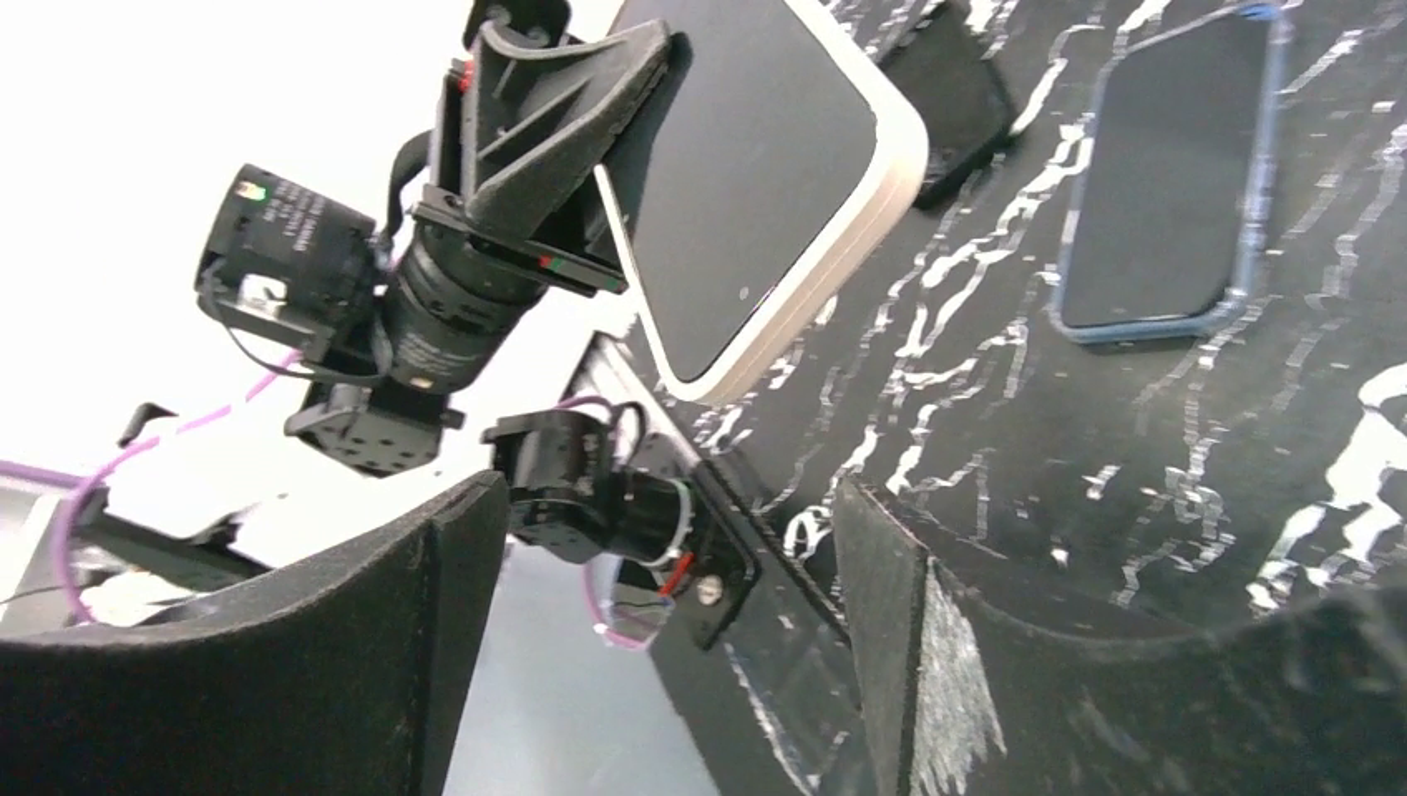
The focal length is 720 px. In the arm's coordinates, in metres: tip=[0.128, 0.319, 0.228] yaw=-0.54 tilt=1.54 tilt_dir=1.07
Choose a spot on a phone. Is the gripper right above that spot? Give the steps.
Phone: pixel (747, 166)
Spot straight below the gripper: (1159, 668)
Error right in the picture: about 0.042 m, after correcting for the viewing angle (in raw pixels, the point is left of the landing spot)
Error up in the picture: about 0.054 m
Picture right, in the arm's axes = (cos(yaw), sin(yaw)) = (cos(-0.54), sin(-0.54)) = (0.858, -0.514)
Picture up, in the arm's axes = (-sin(yaw), cos(yaw)) = (0.514, 0.858)
Move = error right * picture right + error up * picture up = 0.042 * (0.858, -0.514) + 0.054 * (0.514, 0.858) = (0.064, 0.025) m
Target = tip + move = (0.128, 0.319) + (0.064, 0.025) = (0.192, 0.344) m
Length of the move = sqrt(0.064^2 + 0.025^2) = 0.069 m
Lined up (within 0.02 m)? 0.069 >= 0.02, so no
